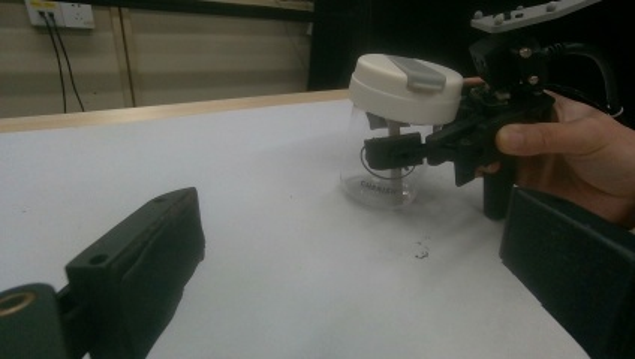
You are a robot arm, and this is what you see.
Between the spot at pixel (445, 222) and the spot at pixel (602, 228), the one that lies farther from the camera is the spot at pixel (445, 222).
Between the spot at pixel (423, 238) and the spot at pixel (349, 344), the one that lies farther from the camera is the spot at pixel (423, 238).
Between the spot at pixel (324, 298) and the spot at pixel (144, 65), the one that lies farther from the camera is the spot at pixel (144, 65).
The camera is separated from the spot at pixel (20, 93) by one thousand one hundred twelve millimetres.
